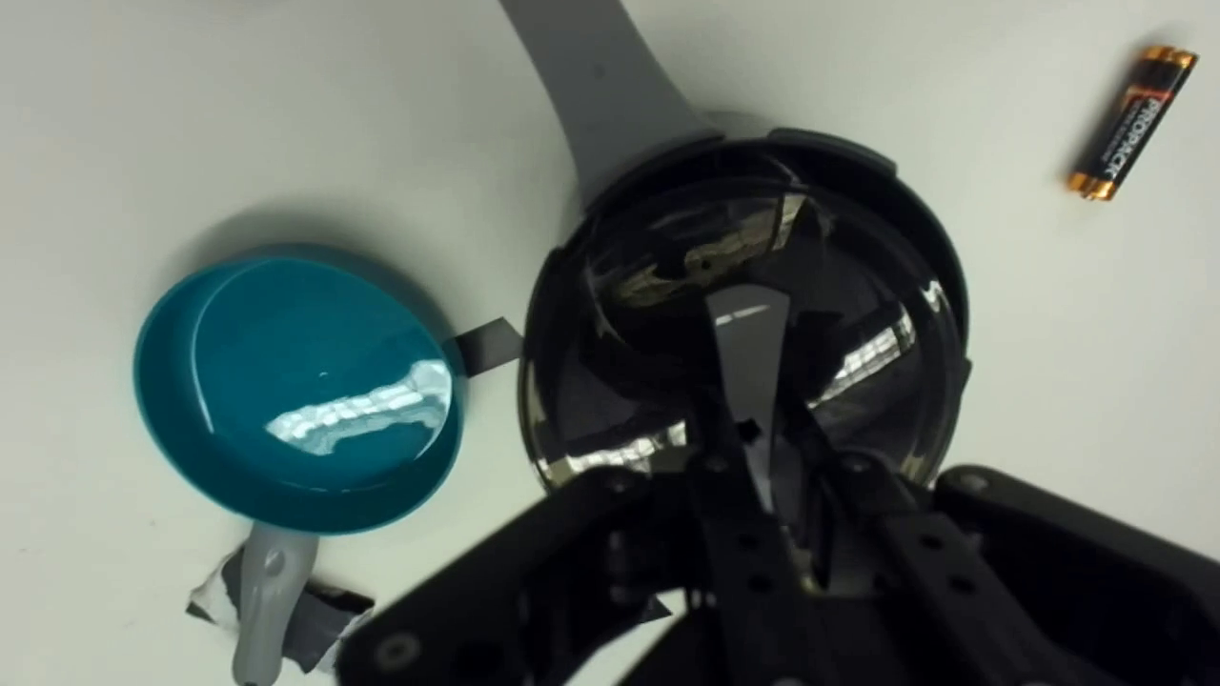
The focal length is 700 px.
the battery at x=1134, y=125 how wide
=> 0.6in.
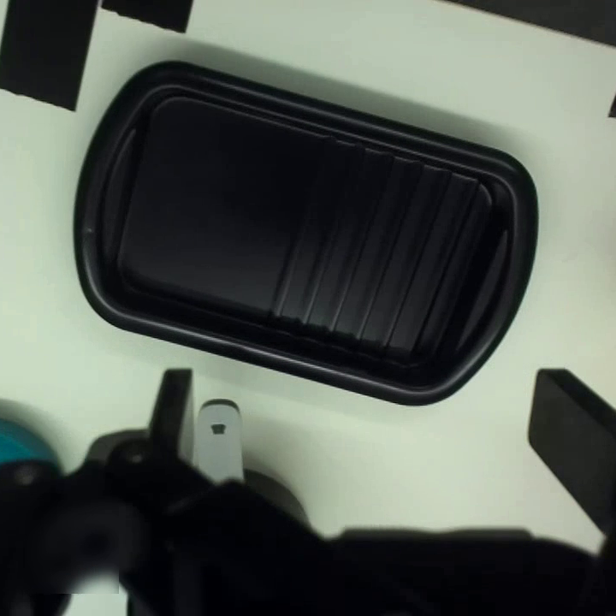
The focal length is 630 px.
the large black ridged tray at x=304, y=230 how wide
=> 5.9in.
